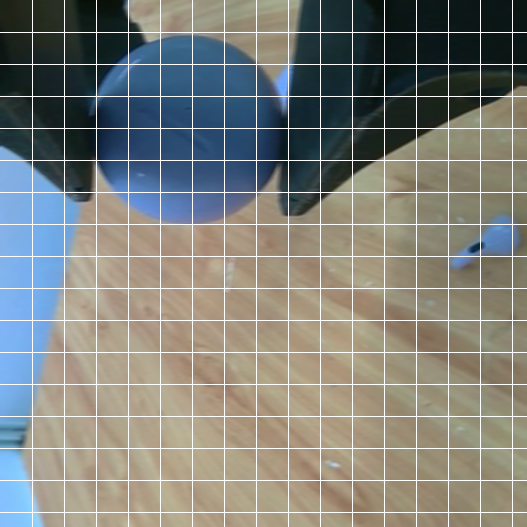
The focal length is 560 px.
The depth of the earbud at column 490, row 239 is 22.8 cm.
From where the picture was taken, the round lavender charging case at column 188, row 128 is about 13.2 cm away.
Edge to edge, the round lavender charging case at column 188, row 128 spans 4.6 cm.
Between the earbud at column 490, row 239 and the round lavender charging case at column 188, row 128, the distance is 15.8 cm.
